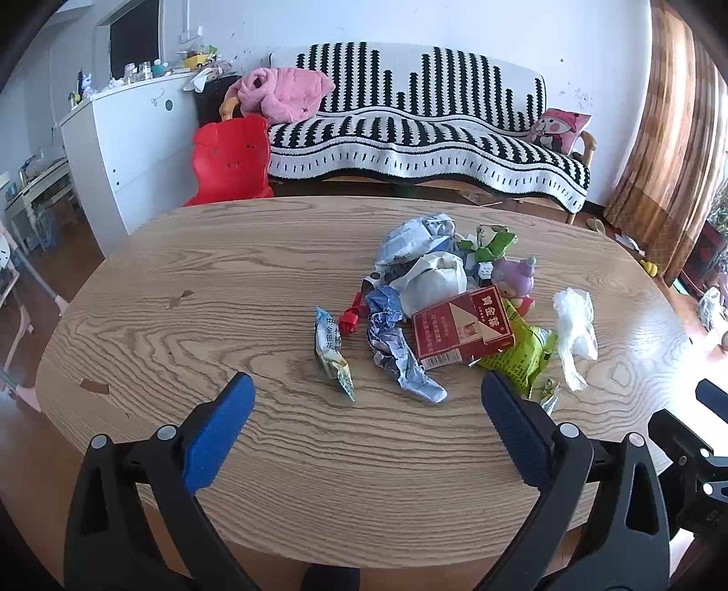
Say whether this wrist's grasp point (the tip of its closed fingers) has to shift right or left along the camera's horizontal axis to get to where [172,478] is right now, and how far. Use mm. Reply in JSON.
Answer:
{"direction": "left", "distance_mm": 48}

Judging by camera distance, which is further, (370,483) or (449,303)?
(449,303)

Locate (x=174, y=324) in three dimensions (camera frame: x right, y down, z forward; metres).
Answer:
(-0.233, 0.037, 0.284)

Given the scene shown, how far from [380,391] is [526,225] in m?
0.442

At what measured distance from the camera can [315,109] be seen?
1139 mm

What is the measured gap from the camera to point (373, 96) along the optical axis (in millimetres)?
1204

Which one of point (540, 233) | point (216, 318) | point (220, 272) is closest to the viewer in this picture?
point (216, 318)

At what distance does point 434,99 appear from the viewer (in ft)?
3.891

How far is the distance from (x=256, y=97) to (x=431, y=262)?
46.78 inches

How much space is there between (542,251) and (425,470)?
0.402 meters

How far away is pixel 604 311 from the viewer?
0.308 m

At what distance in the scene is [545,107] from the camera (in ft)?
3.613

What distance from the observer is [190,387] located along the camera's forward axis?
8.99 inches

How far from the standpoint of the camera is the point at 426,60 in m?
1.084

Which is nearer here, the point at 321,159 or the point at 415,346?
the point at 415,346

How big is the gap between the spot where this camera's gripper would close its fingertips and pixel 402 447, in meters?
0.117

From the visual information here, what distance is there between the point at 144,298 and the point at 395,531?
41.6 cm

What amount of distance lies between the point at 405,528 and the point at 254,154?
1.133m

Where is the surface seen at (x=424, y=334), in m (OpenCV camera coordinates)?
(0.055, 0.037, 0.255)

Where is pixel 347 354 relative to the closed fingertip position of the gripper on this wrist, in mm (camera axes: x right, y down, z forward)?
(-17, 23, 137)

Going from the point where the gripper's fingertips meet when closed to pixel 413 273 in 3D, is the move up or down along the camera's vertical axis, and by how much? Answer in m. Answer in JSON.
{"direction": "up", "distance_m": 0.055}

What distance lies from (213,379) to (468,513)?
0.258 m

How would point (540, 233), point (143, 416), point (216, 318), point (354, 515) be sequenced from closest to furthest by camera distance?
point (354, 515) → point (143, 416) → point (216, 318) → point (540, 233)

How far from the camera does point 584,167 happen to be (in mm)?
876

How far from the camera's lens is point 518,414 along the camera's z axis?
77mm

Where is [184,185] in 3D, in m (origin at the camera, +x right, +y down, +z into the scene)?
(-1.040, -0.626, 1.277)

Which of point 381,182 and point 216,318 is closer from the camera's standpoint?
point 216,318
